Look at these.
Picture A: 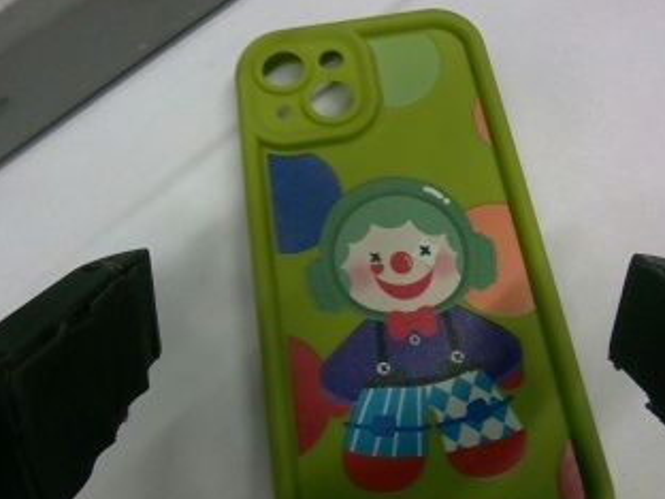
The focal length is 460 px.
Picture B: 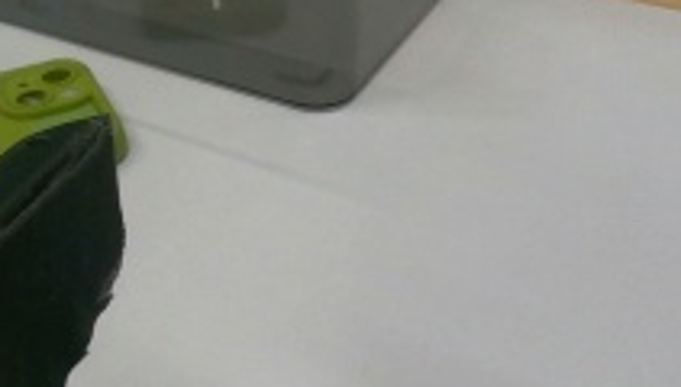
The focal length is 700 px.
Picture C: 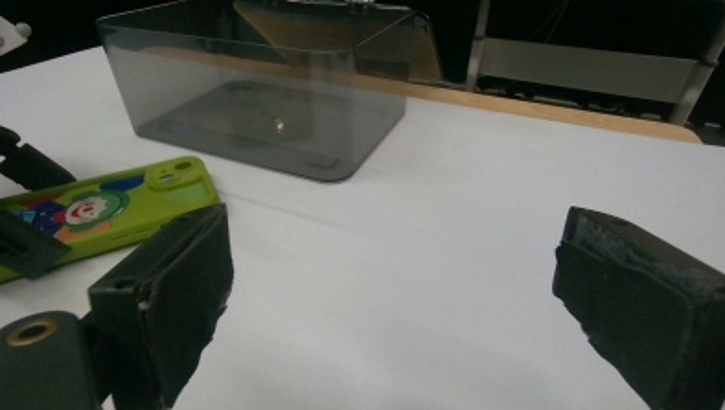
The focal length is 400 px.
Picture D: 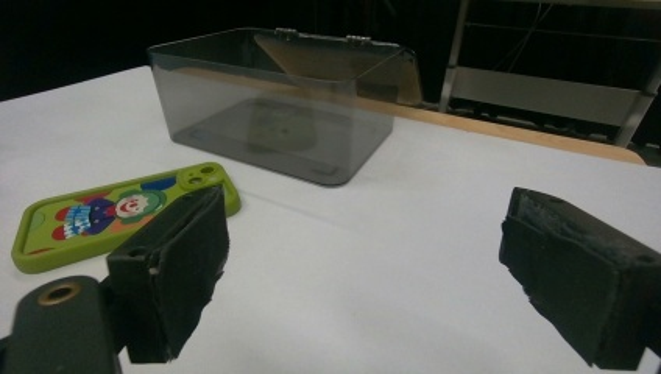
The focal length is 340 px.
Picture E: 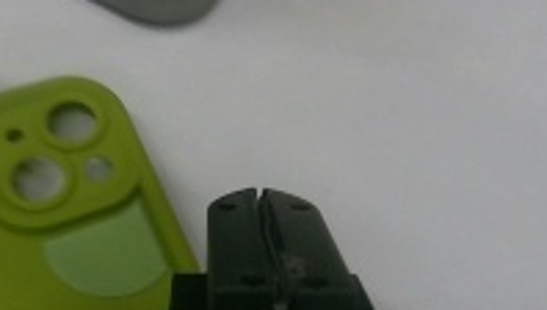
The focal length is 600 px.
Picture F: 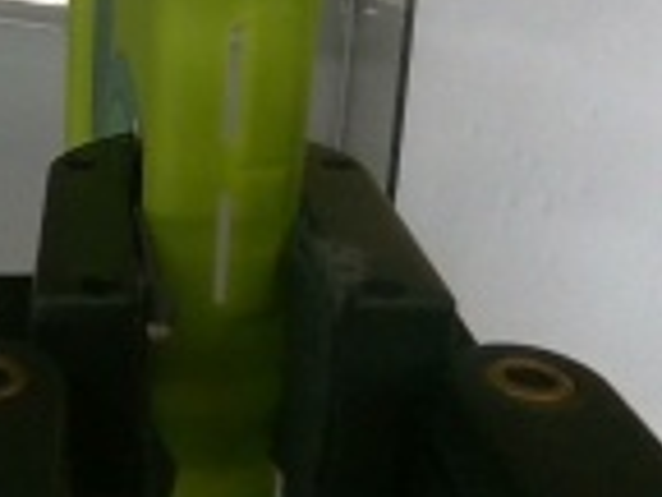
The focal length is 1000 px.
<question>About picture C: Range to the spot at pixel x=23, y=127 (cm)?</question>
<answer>Around 37.6 cm.</answer>
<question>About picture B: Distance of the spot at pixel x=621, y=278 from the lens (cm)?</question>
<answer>I'd say 23.6 cm.</answer>
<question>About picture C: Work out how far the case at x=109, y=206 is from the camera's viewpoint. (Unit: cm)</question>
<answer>Maybe 25.6 cm.</answer>
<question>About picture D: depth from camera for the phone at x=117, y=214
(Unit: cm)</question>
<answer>About 25.7 cm.</answer>
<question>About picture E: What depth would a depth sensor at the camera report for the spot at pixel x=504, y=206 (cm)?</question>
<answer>Roughly 18.2 cm.</answer>
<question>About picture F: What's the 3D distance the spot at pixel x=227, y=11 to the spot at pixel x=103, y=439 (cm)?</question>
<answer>Close to 3.5 cm.</answer>
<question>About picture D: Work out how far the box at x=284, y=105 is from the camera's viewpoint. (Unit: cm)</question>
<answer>Its depth is about 28.4 cm.</answer>
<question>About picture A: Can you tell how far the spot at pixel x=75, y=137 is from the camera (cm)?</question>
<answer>It's about 14.9 cm away.</answer>
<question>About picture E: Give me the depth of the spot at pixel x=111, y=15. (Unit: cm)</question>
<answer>Estimated at 18.1 cm.</answer>
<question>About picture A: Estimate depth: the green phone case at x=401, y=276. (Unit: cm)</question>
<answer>Looks like 11.8 cm.</answer>
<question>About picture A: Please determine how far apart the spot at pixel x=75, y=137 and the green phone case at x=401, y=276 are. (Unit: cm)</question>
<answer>Roughly 11.3 cm in a straight line.</answer>
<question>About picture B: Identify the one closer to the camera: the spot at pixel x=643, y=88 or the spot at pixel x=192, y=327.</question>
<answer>It's the spot at pixel x=192, y=327.</answer>
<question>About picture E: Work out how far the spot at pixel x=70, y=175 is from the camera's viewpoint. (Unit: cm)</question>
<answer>Looks like 13.7 cm.</answer>
